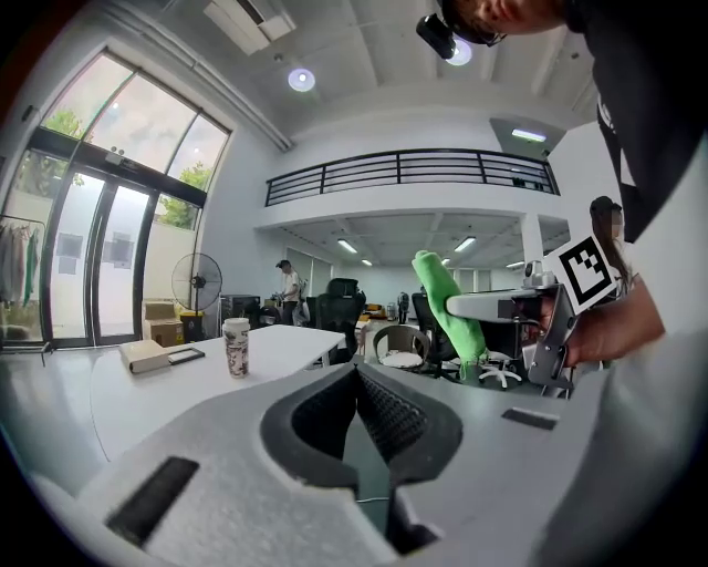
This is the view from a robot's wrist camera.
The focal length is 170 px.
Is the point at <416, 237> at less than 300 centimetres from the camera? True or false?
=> False
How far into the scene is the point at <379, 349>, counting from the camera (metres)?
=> I'd estimate 1.650 metres.
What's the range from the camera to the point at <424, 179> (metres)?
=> 2.517 metres or so.
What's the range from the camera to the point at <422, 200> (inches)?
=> Roughly 92.3 inches from the viewpoint.
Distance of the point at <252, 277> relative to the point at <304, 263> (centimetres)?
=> My estimate is 228.3 centimetres.
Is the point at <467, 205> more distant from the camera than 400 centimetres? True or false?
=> False
